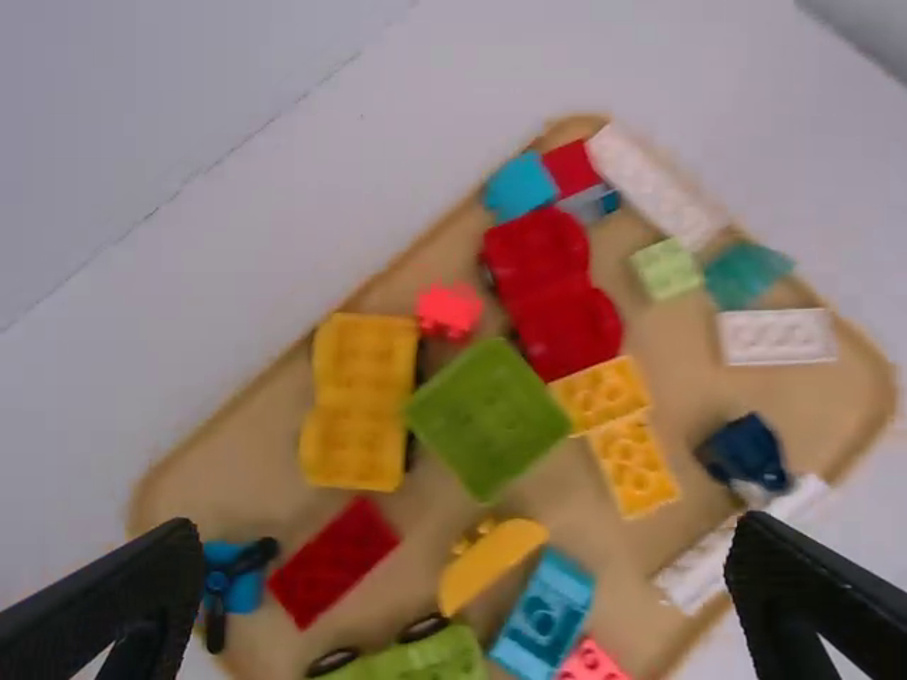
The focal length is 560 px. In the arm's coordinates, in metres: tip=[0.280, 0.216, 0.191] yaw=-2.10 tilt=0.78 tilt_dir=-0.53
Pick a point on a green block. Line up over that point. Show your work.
Green block: at (486, 414)
Where the gripper would land: (468, 536)
Offset right in the image ≈ 0.010 m
Offset up in the image ≈ 0.059 m
Image right, in the arm's axes = (cos(yaw), sin(yaw)) = (cos(-2.10), sin(-2.10)) = (-0.505, -0.863)
Image up, in the arm's axes = (-sin(yaw), cos(yaw)) = (0.863, -0.505)
Move = offset right × image right + offset up × image up = 0.010 × (-0.505, -0.863) + 0.059 × (0.863, -0.505) = (0.046, -0.038) m
New position = tip + move = (0.280, 0.216) + (0.046, -0.038) = (0.326, 0.178) m
Distance to move = √(0.046² + (-0.038)²) = 0.060 m
Lined up already (within 0.02 m)? 0.060 ≥ 0.02, so no
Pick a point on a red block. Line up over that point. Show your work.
Red block: at (345, 551)
Where the gripper would land: (468, 536)
Offset right in the image ≈ -0.064 m
Offset up in the image ≈ -0.008 m
Image right, in the arm's axes = (cos(yaw), sin(yaw)) = (cos(-2.10), sin(-2.10)) = (-0.505, -0.863)
Image up, in the arm's axes = (-sin(yaw), cos(yaw)) = (0.863, -0.505)
Move = offset right × image right + offset up × image up = -0.064 × (-0.505, -0.863) + (-0.008) × (0.863, -0.505) = (0.025, 0.059) m
New position = tip + move = (0.280, 0.216) + (0.025, 0.059) = (0.305, 0.275) m
Distance to move = √(0.025² + 0.059²) = 0.064 m
Lined up already (within 0.02 m)? 0.064 ≥ 0.02, so no
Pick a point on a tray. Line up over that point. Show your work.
Tray: at (231, 478)
Where the gripper would land: (468, 536)
Offset right in the image ≈ -0.137 m
Offset up in the image ≈ 0.031 m
Image right, in the arm's axes = (cos(yaw), sin(yaw)) = (cos(-2.10), sin(-2.10)) = (-0.505, -0.863)
Image up, in the arm's axes = (-sin(yaw), cos(yaw)) = (0.863, -0.505)
Move = offset right × image right + offset up × image up = -0.137 × (-0.505, -0.863) + 0.031 × (0.863, -0.505) = (0.096, 0.103) m
New position = tip + move = (0.280, 0.216) + (0.096, 0.103) = (0.376, 0.319) m
Distance to move = √(0.096² + 0.103²) = 0.141 m
Lined up already (within 0.02 m)? 0.141 ≥ 0.02, so no
